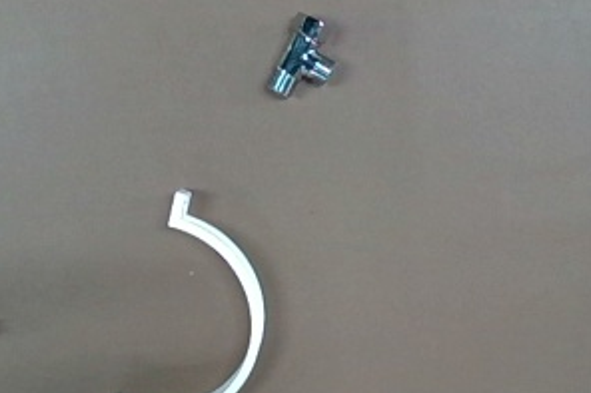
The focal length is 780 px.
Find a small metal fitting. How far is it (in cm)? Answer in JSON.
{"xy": [300, 62], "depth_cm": 54.4}
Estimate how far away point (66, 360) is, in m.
0.585
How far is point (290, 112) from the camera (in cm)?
55.9
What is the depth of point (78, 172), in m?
0.568
